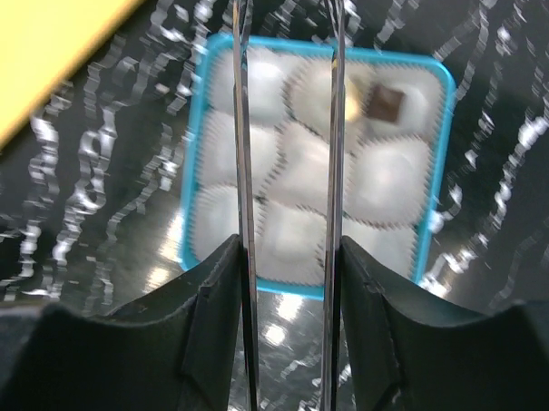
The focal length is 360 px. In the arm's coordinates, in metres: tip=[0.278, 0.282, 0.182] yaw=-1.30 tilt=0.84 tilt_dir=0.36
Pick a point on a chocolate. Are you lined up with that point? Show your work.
Chocolate: pixel (386, 100)
Going straight down, the gripper lands at: (309, 214)
Gap right in the image ≈ 0.062 m
Gap up in the image ≈ 0.092 m
Image right, in the arm's axes = (cos(yaw), sin(yaw)) = (cos(-1.30), sin(-1.30)) = (0.267, -0.964)
Image up, in the arm's axes = (-sin(yaw), cos(yaw)) = (0.964, 0.267)
Move = gap right × image right + gap up × image up = 0.062 × (0.267, -0.964) + 0.092 × (0.964, 0.267) = (0.105, -0.035) m
New position = tip + move = (0.278, 0.282) + (0.105, -0.035) = (0.383, 0.247) m
Length of the move = √(0.105² + (-0.035)²) = 0.111 m
Lined up (within 0.02 m)? 0.111 ≥ 0.02, so no
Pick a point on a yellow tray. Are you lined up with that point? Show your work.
Yellow tray: pixel (57, 18)
Going straight down, the gripper lands at: (309, 214)
Gap right in the image ≈ -0.228 m
Gap up in the image ≈ 0.177 m
Image right, in the arm's axes = (cos(yaw), sin(yaw)) = (cos(-1.30), sin(-1.30)) = (0.267, -0.964)
Image up, in the arm's axes = (-sin(yaw), cos(yaw)) = (0.964, 0.267)
Move = gap right × image right + gap up × image up = -0.228 × (0.267, -0.964) + 0.177 × (0.964, 0.267) = (0.110, 0.267) m
New position = tip + move = (0.278, 0.282) + (0.110, 0.267) = (0.388, 0.549) m
Length of the move = √(0.110² + 0.267²) = 0.289 m
Lined up (within 0.02 m)? 0.289 ≥ 0.02, so no
